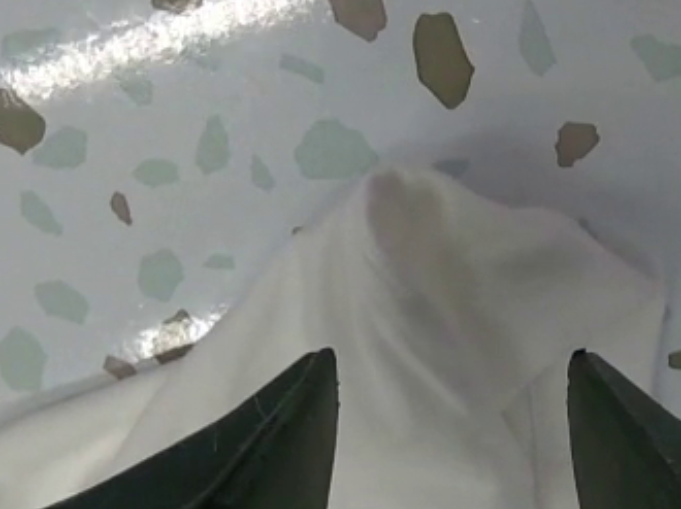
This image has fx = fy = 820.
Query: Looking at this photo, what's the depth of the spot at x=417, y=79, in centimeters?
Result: That's 17.9 centimeters.
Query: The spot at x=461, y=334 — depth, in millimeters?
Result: The spot at x=461, y=334 sits about 185 millimeters away.
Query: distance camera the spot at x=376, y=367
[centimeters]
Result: 18.9 centimeters, roughly.
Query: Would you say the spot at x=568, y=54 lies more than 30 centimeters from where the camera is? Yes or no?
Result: no
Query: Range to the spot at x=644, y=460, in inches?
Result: About 3.4 inches from the camera.
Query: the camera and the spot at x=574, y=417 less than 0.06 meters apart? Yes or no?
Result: no
